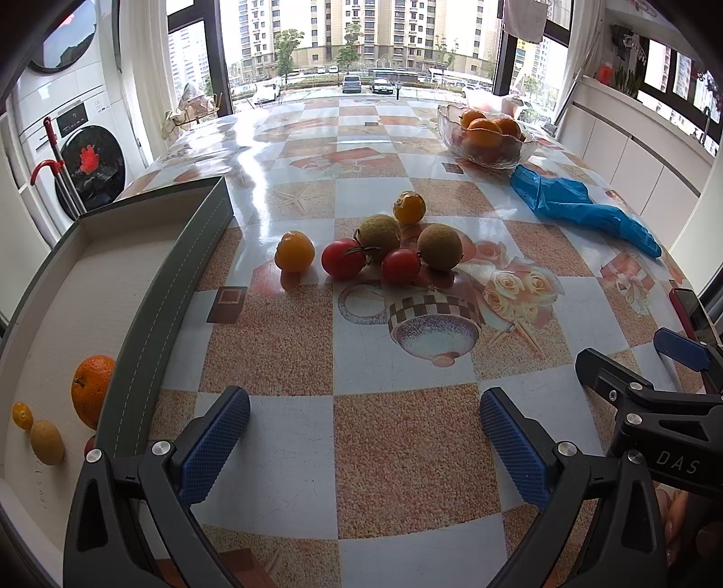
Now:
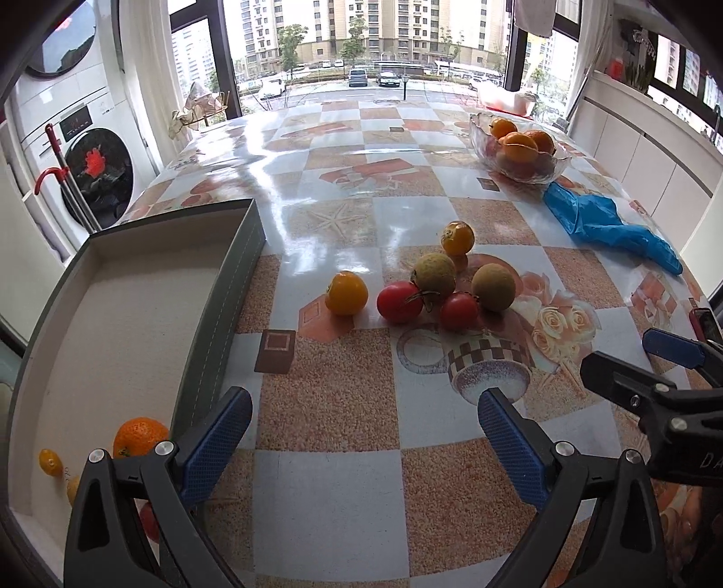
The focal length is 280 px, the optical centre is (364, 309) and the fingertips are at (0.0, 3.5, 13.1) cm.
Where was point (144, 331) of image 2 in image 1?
[118, 295]
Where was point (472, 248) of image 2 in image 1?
[424, 216]
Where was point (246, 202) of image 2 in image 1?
[215, 180]
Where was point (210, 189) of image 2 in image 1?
[193, 177]
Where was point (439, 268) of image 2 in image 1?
[380, 225]
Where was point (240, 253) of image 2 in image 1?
[204, 223]
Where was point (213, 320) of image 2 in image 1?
[170, 277]
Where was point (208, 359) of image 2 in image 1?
[161, 310]
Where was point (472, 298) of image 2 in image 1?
[414, 253]
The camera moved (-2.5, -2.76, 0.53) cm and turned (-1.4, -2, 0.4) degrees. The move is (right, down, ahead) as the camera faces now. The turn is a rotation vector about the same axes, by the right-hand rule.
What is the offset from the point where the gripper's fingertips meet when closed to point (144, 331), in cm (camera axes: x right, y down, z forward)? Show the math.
Same point in image 1: (118, 295)
Lens distortion: too large to triangulate
Estimated depth ~ 14.5 cm
Right of the camera ~ -14.8 cm
Down from the camera ~ 1.5 cm
Offset = (right, down, depth) - fingertips = (-14.8, 1.5, 14.5) - (0.0, 3.5, 13.1) = (-14.8, -2.0, 1.4) cm
Would closing now pinch that exact spot? no
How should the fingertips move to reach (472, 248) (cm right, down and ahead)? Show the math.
Same point in image 1: (424, 216)
Lens distortion: small
Corrected for the turn = (424, 216) rotated by (1.4, 2, -0.4) degrees = (434, 207)
Shift in y = 207 - 248 = -41 px
Pixels from centre = 207 - 309 = -102 px
Depth = (focal length * move down - pixels from centre * move ahead) / shift = (280 * (-2.76) - (-102) * 0.53) / (-41) = (-772.8 - (-54.06)) / (-41) = -718.74 / (-41) = 17.5 cm
Right of the camera ~ 7.3 cm
Down from the camera ~ -4.2 cm
Offset = (right, down, depth) - fingertips = (7.3, -4.2, 17.5) - (0.0, 3.5, 13.1) = (7.3, -7.7, 4.4) cm
Would closing now pinch that exact spot? no
